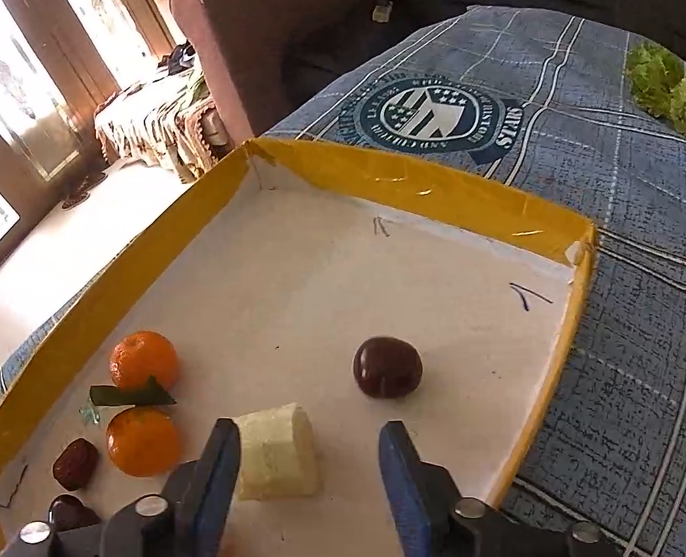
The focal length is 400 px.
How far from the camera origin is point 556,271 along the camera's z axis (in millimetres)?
186

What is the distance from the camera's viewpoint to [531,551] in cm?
6.1

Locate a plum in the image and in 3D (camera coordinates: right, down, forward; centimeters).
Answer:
(387, 367), at (1.8, 3.5, 15.8)

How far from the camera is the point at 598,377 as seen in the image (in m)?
0.155

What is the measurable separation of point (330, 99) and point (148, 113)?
1745 millimetres

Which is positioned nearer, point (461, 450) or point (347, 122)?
point (461, 450)

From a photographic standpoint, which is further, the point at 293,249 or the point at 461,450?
the point at 293,249

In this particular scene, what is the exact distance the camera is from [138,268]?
0.231m

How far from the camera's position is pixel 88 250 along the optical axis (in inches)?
70.19

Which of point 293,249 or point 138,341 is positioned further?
point 293,249

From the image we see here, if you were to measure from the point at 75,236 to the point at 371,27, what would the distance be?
1.891 m

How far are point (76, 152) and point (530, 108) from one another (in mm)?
3104

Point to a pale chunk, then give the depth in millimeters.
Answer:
(277, 450), 133 millimeters

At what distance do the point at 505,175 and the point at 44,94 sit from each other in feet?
10.027

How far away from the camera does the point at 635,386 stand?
5.74 inches

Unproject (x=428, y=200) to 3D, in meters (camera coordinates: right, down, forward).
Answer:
(0.048, -0.044, 0.218)

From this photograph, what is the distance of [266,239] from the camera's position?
9.83 inches

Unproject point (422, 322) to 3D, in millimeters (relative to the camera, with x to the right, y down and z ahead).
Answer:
(39, 21, 192)

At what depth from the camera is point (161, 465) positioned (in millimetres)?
156
